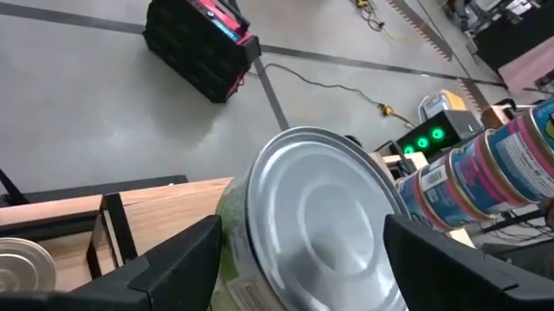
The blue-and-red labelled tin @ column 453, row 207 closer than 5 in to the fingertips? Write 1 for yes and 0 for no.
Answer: 0
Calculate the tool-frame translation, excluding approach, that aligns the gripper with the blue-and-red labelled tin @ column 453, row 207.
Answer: right 7.0 in / down 3.6 in
